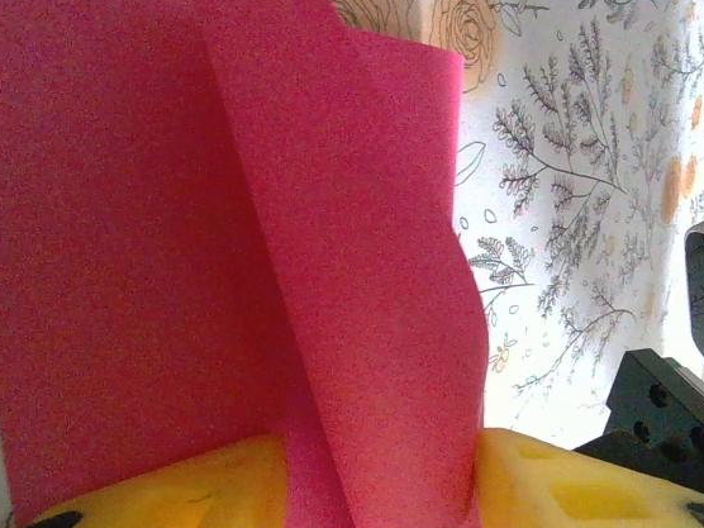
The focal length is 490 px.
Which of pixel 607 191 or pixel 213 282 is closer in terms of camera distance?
pixel 213 282

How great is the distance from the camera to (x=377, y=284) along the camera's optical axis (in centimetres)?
8.2

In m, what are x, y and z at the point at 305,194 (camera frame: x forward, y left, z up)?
(0.077, 0.007, 0.011)

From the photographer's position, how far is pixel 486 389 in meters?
0.16

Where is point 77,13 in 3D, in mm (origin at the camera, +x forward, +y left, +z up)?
(63, 34, 31)

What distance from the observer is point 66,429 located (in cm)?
6.9

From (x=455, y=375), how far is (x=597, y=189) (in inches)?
5.50

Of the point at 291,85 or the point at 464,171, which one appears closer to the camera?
the point at 291,85

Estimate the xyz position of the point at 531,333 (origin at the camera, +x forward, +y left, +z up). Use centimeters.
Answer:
(17.2, -6.4, -2.5)

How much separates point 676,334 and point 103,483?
392 mm

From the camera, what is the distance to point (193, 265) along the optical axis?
0.08m

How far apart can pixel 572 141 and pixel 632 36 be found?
6.5 centimetres

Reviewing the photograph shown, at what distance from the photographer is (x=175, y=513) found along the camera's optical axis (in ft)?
0.24

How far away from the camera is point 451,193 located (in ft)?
0.38

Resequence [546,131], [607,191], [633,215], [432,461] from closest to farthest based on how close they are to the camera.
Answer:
1. [432,461]
2. [546,131]
3. [607,191]
4. [633,215]

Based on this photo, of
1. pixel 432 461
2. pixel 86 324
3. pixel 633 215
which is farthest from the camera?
pixel 633 215

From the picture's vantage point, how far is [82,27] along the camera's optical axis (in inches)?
2.50

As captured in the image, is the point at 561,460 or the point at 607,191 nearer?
the point at 561,460

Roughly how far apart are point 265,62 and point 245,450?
0.06m

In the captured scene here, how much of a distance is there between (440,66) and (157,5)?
0.06 metres

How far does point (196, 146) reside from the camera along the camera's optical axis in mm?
75

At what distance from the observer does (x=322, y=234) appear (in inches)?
3.10

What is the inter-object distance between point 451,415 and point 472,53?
3.44 inches
